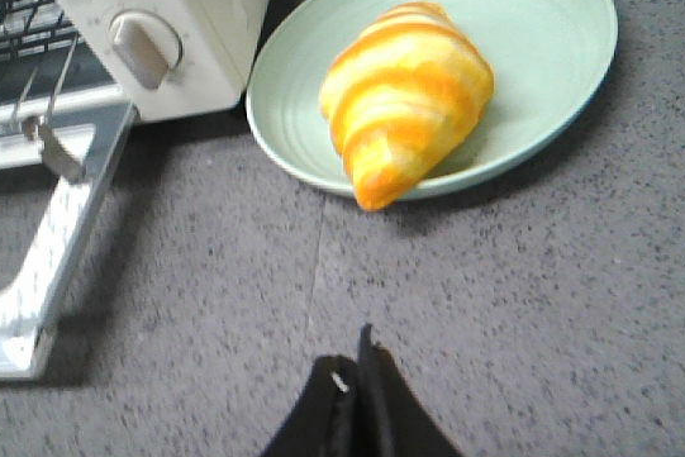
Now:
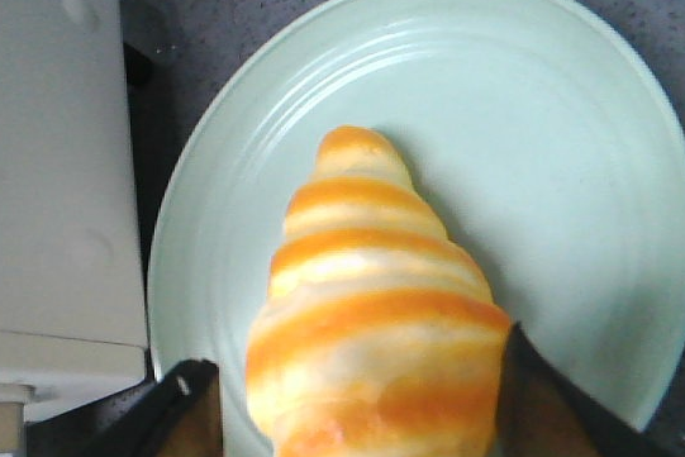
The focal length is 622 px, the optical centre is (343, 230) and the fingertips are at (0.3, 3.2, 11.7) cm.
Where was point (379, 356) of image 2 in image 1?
[423, 46]
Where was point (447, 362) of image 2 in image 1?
[457, 68]
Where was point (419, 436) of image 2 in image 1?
[429, 94]
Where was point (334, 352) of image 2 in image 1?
[398, 39]
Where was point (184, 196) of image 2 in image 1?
[301, 21]
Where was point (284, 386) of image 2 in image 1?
[358, 61]
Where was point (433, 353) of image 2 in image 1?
[452, 58]
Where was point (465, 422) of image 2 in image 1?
[455, 104]
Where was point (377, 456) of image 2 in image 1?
[404, 95]
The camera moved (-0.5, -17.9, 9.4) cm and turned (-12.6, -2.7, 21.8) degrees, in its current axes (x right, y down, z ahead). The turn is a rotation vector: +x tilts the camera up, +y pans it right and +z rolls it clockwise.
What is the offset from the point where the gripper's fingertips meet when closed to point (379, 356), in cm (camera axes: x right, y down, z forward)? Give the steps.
In image 1: (423, 46)
Lens distortion: small
Without the rotation = (423, 46) rotated by (12.6, 2.7, -21.8) degrees = (352, -139)
Disparity in y = -139 − 356 = -495 px
Pixels from centre = -139 − 230 = -369 px
Depth = (focal length × move down − pixels from centre × move ahead) ÷ disparity = (622 × (-17.9) − (-369) × 9.4) ÷ (-495) = (-11133.8 − (-3468.6)) ÷ (-495) = -7665.2 ÷ (-495) = 15.5 cm
Right of the camera = (x − centre x) × depth ÷ focal length = (379 − 343) × 15.5 ÷ 622 = 0.9 cm
Down from the camera = (y − centre y) × depth ÷ focal length = (356 − 230) × 15.5 ÷ 622 = 3.1 cm
From the fingertips = (right, down, depth) − fingertips = (0.9, 3.1, 15.5) − (0.3, 3.2, 11.7) = (0.6, -0.1, 3.8) cm
Between the fingers? no
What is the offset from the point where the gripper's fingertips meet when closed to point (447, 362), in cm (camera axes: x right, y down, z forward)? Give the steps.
In image 1: (457, 68)
Lens distortion: small
Without the rotation = (457, 68) rotated by (12.6, 2.7, -21.8) degrees = (396, -130)
Disparity in y = -130 − 362 = -492 px
Pixels from centre = -130 − 230 = -360 px
Depth = (focal length × move down − pixels from centre × move ahead) ÷ disparity = (622 × (-17.9) − (-360) × 9.4) ÷ (-492) = (-11133.8 − (-3384)) ÷ (-492) = -7749.8 ÷ (-492) = 15.8 cm
Right of the camera = (x − centre x) × depth ÷ focal length = (447 − 343) × 15.8 ÷ 622 = 2.6 cm
Down from the camera = (y − centre y) × depth ÷ focal length = (362 − 230) × 15.8 ÷ 622 = 3.4 cm
From the fingertips = (right, down, depth) − fingertips = (2.6, 3.4, 15.8) − (0.3, 3.2, 11.7) = (2.3, 0.2, 4.1) cm
Between the fingers? no
